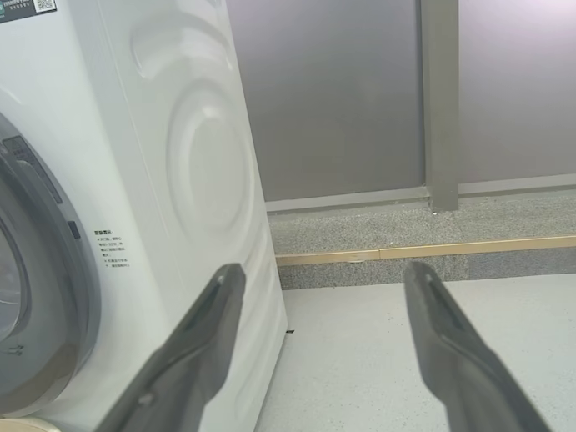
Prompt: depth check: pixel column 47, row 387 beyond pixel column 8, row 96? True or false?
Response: true

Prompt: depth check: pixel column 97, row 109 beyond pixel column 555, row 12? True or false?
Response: false

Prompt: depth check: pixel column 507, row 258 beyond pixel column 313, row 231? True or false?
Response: false

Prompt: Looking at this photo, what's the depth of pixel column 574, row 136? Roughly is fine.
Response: 117cm

